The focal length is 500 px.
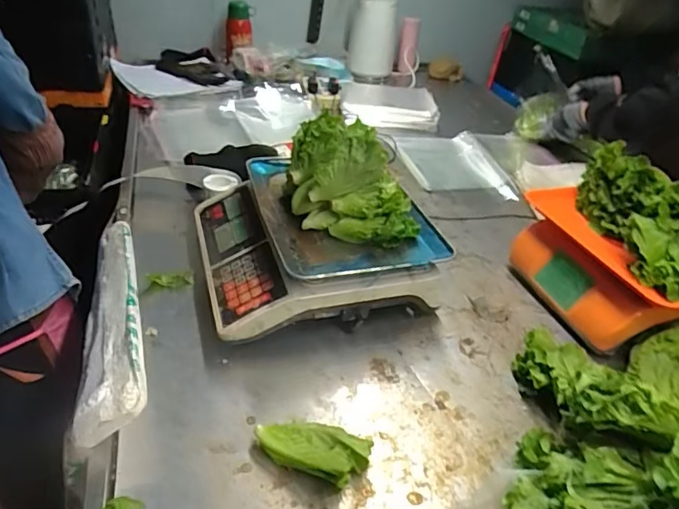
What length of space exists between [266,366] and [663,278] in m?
0.522

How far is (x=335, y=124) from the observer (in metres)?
0.706

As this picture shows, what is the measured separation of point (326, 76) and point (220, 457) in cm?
110.7

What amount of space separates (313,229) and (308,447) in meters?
0.303

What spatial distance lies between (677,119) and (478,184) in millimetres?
399

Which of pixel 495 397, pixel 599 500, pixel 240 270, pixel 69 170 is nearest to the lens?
pixel 599 500

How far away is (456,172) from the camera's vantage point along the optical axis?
1158 millimetres

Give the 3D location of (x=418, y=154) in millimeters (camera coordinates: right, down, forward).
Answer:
(187, -236, 1177)

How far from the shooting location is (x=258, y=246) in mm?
718

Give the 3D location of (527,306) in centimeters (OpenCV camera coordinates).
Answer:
(29.1, 8.1, 77.1)

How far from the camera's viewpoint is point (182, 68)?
144.5cm

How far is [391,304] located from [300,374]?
0.160 metres

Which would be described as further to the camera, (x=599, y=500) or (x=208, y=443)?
(x=208, y=443)

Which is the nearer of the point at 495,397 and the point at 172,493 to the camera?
the point at 172,493

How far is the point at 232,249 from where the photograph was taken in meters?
0.731

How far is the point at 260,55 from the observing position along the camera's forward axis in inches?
51.71

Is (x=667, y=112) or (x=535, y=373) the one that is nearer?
(x=535, y=373)

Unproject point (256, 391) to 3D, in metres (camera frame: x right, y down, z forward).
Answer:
(-0.101, 0.166, 0.603)

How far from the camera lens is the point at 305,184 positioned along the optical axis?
70.5 cm

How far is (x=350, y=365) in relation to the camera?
2.140ft

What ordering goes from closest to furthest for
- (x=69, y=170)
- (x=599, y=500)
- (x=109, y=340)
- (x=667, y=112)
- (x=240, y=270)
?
(x=599, y=500), (x=109, y=340), (x=240, y=270), (x=667, y=112), (x=69, y=170)

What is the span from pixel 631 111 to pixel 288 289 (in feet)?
2.703

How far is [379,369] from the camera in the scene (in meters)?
0.645
